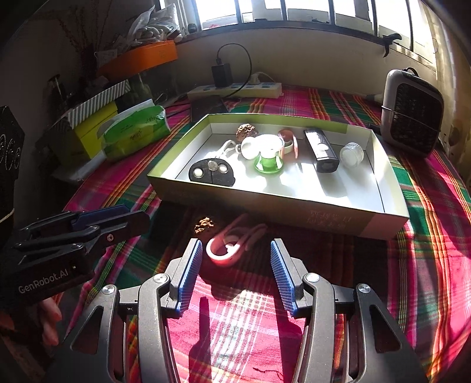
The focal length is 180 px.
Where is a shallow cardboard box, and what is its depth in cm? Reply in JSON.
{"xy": [360, 201], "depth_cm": 15.1}
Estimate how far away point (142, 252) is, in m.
0.152
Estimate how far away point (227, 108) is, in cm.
35.6
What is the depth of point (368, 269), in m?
0.108
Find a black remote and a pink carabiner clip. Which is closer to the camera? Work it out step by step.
Black remote: pixel (326, 161), depth ≈ 17.0 cm
Pink carabiner clip: pixel (224, 249), depth ≈ 12.9 cm
Compare the depths: 12.9 < 17.0
Closer to the camera: pink carabiner clip
